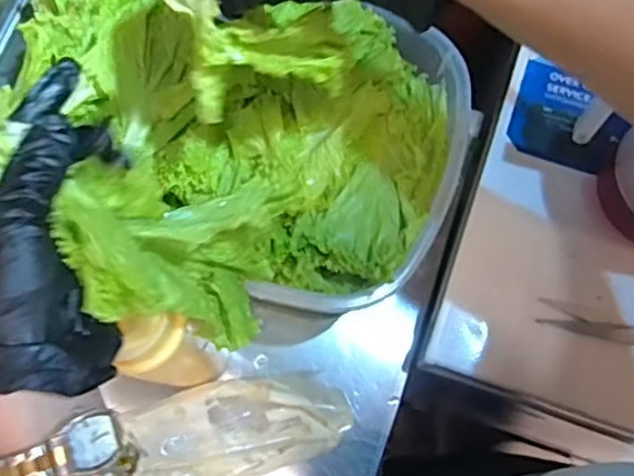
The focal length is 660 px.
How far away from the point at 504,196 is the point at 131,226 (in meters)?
0.365

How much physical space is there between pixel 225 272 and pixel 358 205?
11.6 cm

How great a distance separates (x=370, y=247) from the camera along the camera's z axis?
0.471 meters

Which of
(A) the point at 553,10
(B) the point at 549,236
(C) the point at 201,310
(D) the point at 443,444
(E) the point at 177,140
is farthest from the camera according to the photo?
(D) the point at 443,444

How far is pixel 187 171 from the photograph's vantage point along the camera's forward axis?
0.451m

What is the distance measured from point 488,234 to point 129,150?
318mm

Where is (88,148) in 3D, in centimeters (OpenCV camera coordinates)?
(-11.4, -4.5, 32.7)

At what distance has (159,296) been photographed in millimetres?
331

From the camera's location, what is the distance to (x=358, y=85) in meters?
0.482

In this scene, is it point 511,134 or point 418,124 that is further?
point 511,134

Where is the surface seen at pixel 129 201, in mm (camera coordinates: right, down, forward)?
(-99, -19, 348)

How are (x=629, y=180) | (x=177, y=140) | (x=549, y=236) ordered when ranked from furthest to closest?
1. (x=549, y=236)
2. (x=629, y=180)
3. (x=177, y=140)

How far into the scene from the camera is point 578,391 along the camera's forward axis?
1.821ft

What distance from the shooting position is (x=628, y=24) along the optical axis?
0.275 m

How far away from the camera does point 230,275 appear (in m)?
0.412

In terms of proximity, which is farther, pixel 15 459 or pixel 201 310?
pixel 201 310

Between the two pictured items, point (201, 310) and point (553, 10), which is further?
point (201, 310)

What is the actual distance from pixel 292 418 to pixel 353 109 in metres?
0.266

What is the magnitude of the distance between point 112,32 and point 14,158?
0.177 meters

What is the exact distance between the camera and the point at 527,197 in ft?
1.933

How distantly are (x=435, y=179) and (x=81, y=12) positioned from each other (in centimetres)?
29.5

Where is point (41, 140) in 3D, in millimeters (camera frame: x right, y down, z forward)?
(-133, -47, 316)

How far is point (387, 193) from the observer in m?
0.487
